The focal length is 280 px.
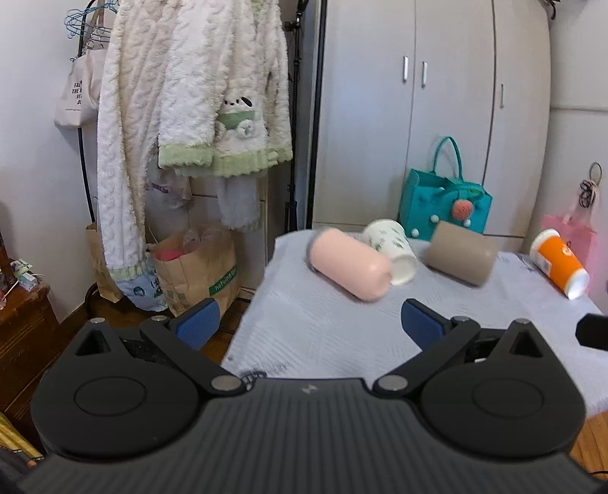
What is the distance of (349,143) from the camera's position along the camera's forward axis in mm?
962

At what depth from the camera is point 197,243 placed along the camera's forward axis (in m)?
1.00

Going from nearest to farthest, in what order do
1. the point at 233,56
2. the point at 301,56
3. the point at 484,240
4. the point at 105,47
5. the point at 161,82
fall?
the point at 484,240 → the point at 233,56 → the point at 161,82 → the point at 105,47 → the point at 301,56

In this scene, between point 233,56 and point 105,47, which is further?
point 105,47

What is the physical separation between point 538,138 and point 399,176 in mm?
725

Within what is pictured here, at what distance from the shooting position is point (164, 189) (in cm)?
110.4

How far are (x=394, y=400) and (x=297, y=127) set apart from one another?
1.24 m

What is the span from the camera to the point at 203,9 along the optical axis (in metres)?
0.43

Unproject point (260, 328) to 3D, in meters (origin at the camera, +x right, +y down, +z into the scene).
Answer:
(-0.049, 0.099, 0.282)

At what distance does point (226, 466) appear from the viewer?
35mm

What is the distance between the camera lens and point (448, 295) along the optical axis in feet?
1.19

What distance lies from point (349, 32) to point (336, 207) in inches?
25.73

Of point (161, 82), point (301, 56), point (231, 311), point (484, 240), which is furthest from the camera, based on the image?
point (231, 311)

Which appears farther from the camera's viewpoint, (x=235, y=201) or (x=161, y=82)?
(x=235, y=201)

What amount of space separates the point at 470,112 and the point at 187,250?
1196mm

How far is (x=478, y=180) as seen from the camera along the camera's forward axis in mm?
987

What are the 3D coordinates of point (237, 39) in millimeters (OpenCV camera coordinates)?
(-168, -467, 549)

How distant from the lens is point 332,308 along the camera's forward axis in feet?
1.07

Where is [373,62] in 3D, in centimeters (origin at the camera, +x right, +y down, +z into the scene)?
(23.1, -59.7, 83.7)

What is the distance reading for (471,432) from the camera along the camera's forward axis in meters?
0.04

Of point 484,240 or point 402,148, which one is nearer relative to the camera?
point 484,240

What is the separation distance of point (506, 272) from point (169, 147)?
717mm

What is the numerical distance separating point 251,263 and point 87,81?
1065 mm
